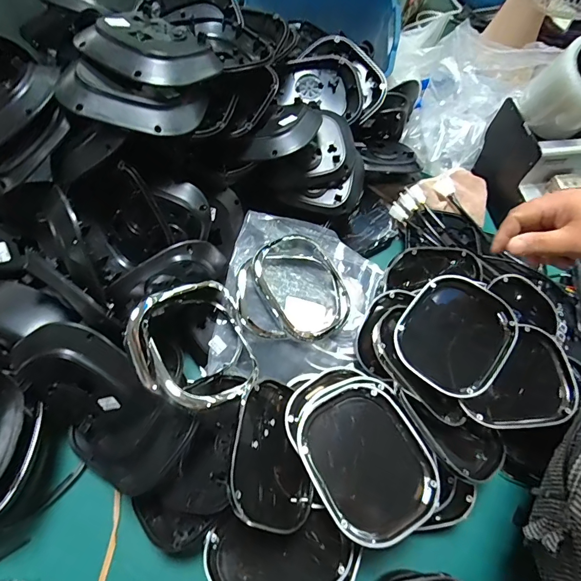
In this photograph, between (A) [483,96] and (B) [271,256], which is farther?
(A) [483,96]

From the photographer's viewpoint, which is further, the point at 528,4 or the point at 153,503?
the point at 528,4

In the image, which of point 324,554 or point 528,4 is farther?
point 528,4

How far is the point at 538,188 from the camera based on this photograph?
60.8cm

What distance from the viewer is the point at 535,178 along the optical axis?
601 millimetres

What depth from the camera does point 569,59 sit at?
1.658ft

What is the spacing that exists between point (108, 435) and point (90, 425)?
0.02 m

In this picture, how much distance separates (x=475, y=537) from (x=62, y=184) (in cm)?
62.9

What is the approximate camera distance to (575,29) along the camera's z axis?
734 millimetres

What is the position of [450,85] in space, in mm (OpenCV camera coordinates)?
(272, -347, 653)

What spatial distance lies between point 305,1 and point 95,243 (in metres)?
0.69

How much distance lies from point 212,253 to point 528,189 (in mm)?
508

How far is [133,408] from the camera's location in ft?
1.34

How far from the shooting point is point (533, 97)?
0.56m

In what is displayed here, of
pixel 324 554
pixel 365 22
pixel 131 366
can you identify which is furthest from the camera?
pixel 365 22

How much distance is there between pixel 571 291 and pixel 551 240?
0.883ft

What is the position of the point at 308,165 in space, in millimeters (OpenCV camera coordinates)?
(24, -167, 515)

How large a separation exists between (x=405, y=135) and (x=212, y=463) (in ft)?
2.07

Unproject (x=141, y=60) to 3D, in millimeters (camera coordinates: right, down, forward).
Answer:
(-142, -219, 368)

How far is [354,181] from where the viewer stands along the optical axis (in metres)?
0.56

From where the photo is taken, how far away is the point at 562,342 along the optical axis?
1.811 ft

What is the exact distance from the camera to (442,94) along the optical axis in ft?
2.22

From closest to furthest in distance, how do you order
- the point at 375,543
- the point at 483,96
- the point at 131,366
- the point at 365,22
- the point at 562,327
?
the point at 375,543 → the point at 131,366 → the point at 562,327 → the point at 483,96 → the point at 365,22
